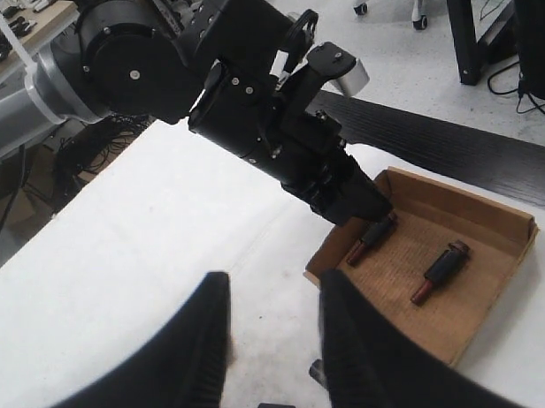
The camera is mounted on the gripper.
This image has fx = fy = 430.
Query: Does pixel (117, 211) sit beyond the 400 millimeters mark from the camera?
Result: Yes
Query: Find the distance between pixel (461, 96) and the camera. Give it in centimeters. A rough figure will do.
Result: Approx. 149 centimeters
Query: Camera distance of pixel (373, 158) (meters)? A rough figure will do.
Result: Approx. 0.54 meters
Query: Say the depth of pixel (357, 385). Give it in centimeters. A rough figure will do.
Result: Approx. 8 centimeters
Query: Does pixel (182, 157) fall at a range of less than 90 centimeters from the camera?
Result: Yes
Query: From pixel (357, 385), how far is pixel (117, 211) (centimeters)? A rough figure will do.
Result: Approx. 70 centimeters
